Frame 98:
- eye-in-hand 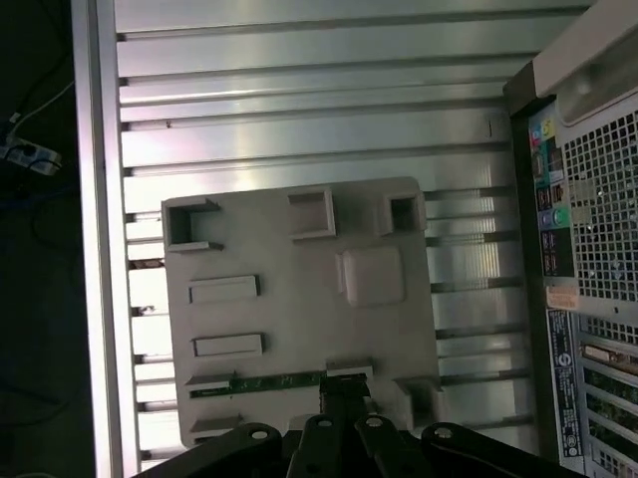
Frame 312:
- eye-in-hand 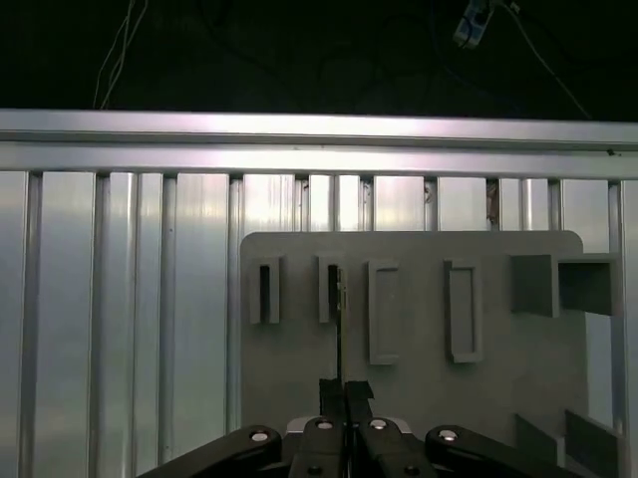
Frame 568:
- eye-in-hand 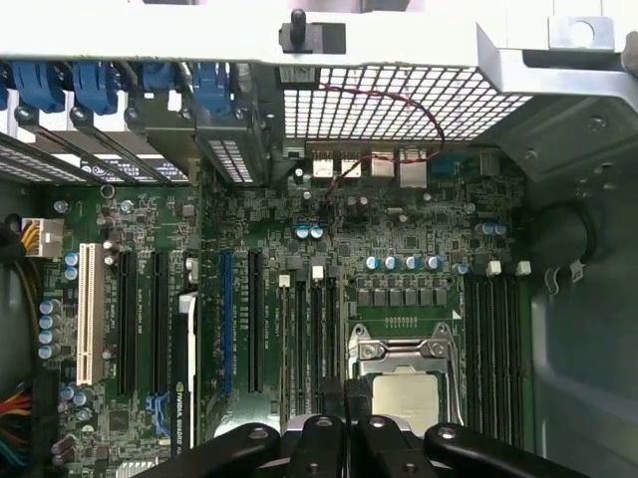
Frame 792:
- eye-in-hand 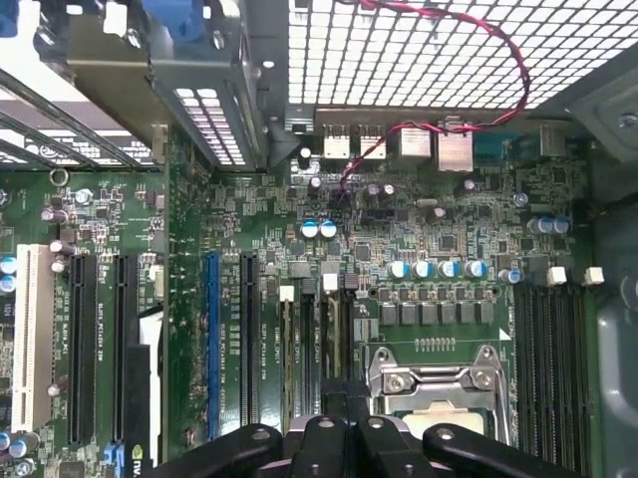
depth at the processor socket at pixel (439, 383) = 7.9 inches
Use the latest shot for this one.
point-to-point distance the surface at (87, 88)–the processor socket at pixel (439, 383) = 7.6 inches
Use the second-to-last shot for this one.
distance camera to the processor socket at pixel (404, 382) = 10.0 inches
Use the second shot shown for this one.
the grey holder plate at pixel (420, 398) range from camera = 9.1 inches
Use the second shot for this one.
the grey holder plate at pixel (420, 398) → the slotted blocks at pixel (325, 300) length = 3.2 inches
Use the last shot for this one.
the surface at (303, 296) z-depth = 7.5 inches
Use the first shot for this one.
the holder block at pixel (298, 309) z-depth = 12.9 inches
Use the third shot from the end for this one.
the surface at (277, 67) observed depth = 42.6 inches
